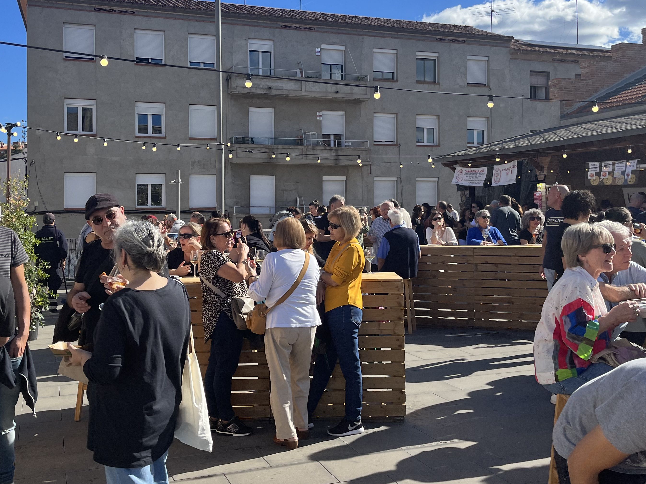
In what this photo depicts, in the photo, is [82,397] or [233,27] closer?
[82,397]

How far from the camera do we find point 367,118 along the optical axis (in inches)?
1177

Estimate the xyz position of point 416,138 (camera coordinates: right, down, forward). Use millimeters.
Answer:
(4550, -5096, 30468)

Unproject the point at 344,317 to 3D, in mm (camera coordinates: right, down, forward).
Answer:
(166, 592, 4959)

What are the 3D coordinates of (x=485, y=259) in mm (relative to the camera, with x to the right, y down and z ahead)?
(2395, 244, 9387)

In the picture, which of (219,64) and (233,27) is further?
(233,27)

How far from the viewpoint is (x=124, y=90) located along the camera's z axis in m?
25.7

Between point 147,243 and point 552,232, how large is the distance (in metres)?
4.64

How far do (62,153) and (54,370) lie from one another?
19888mm

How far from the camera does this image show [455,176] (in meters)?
18.1

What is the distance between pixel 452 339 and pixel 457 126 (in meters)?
23.6

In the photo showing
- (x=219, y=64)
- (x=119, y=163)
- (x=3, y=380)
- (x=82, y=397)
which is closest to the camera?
(x=3, y=380)

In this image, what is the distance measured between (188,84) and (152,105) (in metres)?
1.81

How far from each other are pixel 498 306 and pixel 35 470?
22.6 ft

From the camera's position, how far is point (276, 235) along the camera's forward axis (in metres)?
4.76

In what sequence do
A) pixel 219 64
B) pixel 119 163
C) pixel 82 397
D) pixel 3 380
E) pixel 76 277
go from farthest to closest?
pixel 119 163
pixel 219 64
pixel 82 397
pixel 76 277
pixel 3 380

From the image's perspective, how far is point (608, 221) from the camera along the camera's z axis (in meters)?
4.60

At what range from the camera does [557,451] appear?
2.31 m

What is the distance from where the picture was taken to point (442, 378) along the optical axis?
674 cm

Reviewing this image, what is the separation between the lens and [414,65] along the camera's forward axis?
3040 cm

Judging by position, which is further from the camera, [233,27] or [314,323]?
[233,27]

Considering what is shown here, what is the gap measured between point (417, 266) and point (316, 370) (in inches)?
164

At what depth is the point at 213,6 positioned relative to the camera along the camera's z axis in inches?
1084
